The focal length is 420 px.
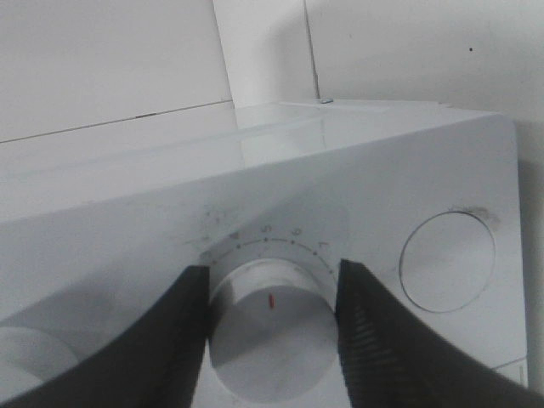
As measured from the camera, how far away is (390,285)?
13.8 cm

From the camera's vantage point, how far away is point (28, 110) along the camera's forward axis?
2.649ft

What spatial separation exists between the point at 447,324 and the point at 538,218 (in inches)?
2.13

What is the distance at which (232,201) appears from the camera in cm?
12.2

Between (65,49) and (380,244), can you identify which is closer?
(380,244)

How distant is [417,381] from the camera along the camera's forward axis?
0.218 feet

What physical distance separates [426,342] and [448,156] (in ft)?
0.235

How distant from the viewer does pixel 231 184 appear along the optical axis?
12.1 cm

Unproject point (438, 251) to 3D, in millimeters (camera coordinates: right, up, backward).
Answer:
(54, -21, -139)

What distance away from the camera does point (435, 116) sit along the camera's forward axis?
0.148 metres

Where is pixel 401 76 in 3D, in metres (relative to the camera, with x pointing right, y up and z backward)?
(0.071, 0.061, -0.232)

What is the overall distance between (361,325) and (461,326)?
7.0cm

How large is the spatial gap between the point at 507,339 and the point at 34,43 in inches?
34.89

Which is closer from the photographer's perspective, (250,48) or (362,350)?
(362,350)

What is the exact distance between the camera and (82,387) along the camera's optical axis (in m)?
0.064

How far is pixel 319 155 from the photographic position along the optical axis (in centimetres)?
12.5

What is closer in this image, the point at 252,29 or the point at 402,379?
the point at 402,379
